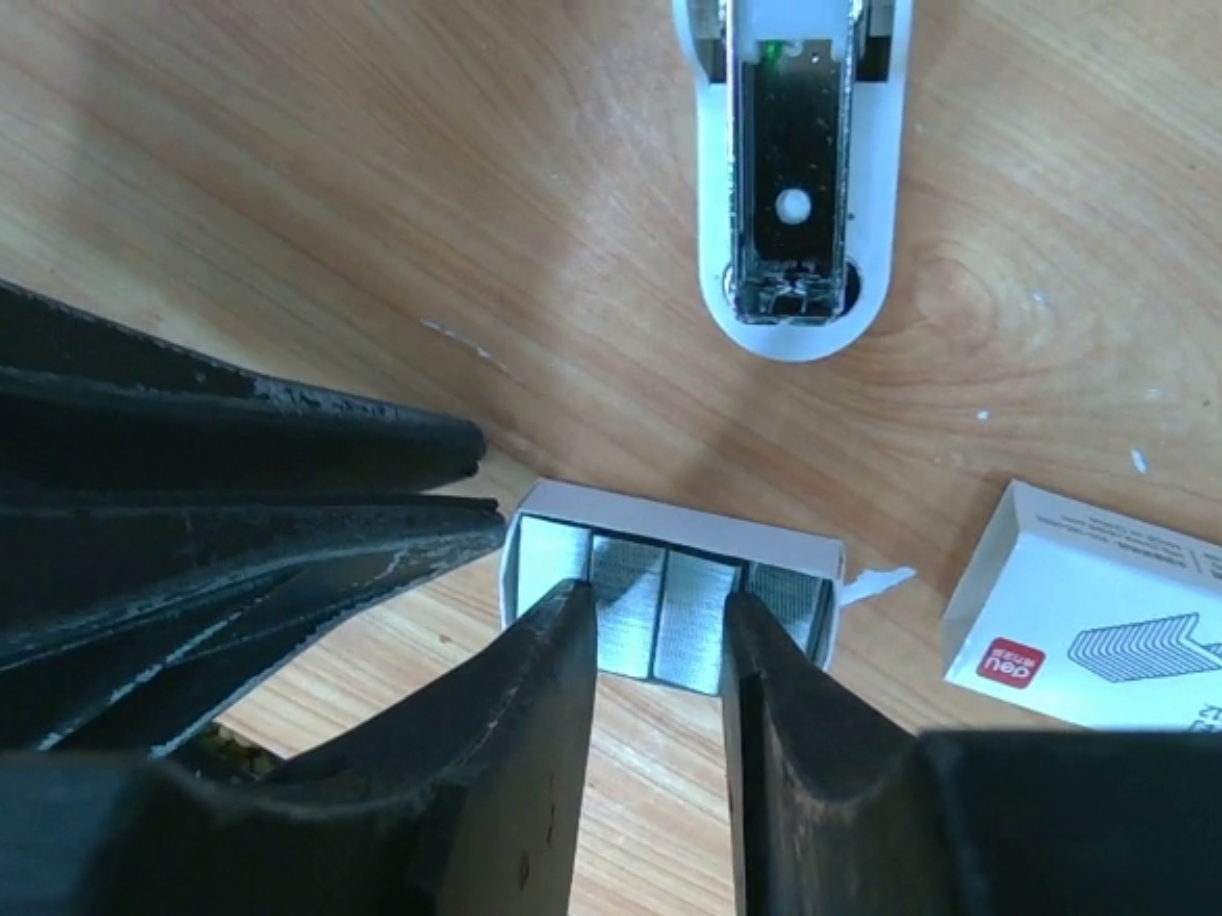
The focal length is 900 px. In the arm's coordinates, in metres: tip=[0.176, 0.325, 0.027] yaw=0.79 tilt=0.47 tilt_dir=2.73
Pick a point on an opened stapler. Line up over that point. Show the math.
Opened stapler: pixel (792, 188)
Going straight down, the gripper lands at: (655, 599)
Offset right in the picture ≈ 0.020 m
Offset up in the picture ≈ 0.065 m
Picture right, in the arm's axes = (cos(yaw), sin(yaw)) = (cos(0.79), sin(0.79)) = (0.704, 0.710)
Picture up, in the arm's axes = (-sin(yaw), cos(yaw)) = (-0.710, 0.704)
Move = offset right × picture right + offset up × picture up = 0.020 × (0.704, 0.710) + 0.065 × (-0.710, 0.704) = (-0.032, 0.060) m
Goal = tip + move = (0.176, 0.325) + (-0.032, 0.060) = (0.144, 0.385) m
Distance to move = √((-0.032)² + 0.060²) = 0.068 m
Lined up before the move (within 0.02 m)? 0.068 ≥ 0.02, so no
